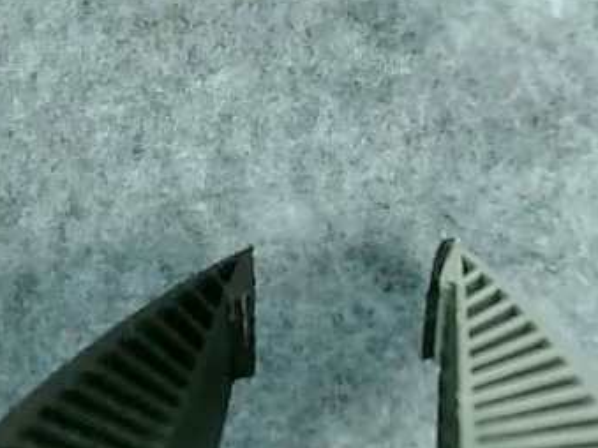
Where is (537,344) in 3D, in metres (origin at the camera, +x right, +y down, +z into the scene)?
(0.030, 0.015, 0.102)

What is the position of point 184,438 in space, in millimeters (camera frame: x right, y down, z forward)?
(-14, 25, 97)

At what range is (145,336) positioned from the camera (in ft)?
0.351

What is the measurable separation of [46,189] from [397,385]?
69 mm

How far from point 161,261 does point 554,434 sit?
72mm

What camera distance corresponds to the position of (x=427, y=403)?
131 mm

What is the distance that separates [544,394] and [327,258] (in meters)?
0.048

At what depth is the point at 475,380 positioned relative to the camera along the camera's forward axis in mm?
96

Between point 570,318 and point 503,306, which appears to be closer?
point 503,306

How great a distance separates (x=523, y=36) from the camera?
12.8 cm

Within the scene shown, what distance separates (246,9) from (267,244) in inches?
1.59

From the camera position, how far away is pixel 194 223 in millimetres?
136

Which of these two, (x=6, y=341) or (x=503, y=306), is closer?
(x=503, y=306)

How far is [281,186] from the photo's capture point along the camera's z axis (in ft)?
0.440

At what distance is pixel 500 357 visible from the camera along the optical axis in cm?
10.0

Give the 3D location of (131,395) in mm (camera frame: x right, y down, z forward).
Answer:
(-20, 21, 98)

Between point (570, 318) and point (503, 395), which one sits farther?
point (570, 318)

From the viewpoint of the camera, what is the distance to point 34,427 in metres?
0.091

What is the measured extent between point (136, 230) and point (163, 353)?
0.122 feet

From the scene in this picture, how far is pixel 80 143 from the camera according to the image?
0.139 m

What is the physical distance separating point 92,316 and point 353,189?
5.0 centimetres
